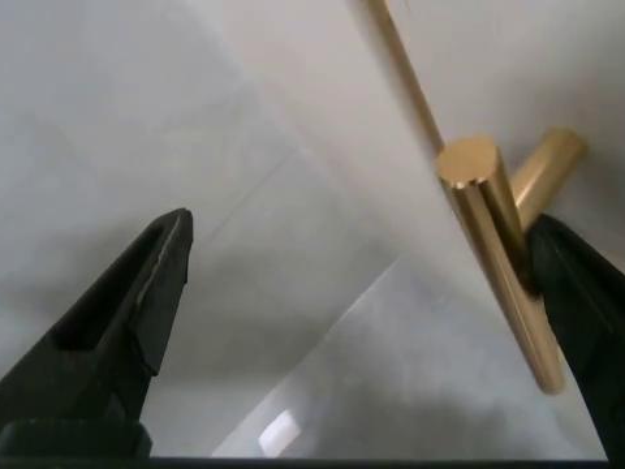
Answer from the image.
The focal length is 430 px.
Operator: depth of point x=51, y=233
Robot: ~0.542 m
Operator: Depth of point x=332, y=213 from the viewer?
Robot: ~0.745 m
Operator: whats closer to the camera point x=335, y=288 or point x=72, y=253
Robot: point x=72, y=253
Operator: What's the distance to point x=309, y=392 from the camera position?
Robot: ~0.844 m
